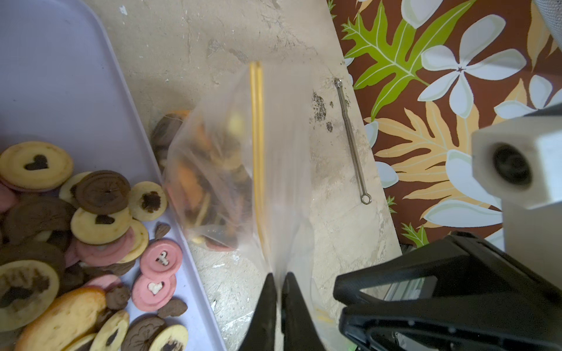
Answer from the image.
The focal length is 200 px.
What's the range from the camera to the spot at (308, 65)?
35.0 cm

What is the depth value of the spot at (375, 194)?
43.2 cm

am i right that the spot at (491, 335) is further from camera than the spot at (360, 60)
Answer yes or no.
no

distance camera the spot at (138, 325)
14.9 cm

What depth would a depth sensor at the camera report for the spot at (161, 233)?
16.9 cm

